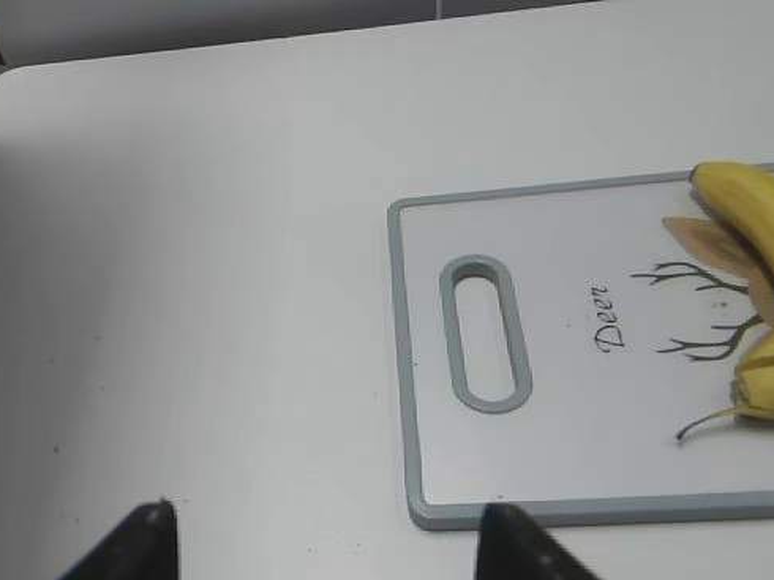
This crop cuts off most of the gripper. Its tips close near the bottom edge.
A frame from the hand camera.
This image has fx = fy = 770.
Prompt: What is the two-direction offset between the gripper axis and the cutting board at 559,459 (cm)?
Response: Right: 11 cm; down: 10 cm.

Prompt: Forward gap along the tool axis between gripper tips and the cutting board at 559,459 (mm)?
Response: Around 223 mm.

